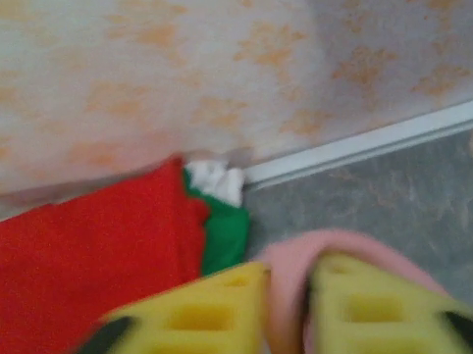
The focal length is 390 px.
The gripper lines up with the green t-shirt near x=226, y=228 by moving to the left.
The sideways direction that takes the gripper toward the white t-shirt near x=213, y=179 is left.
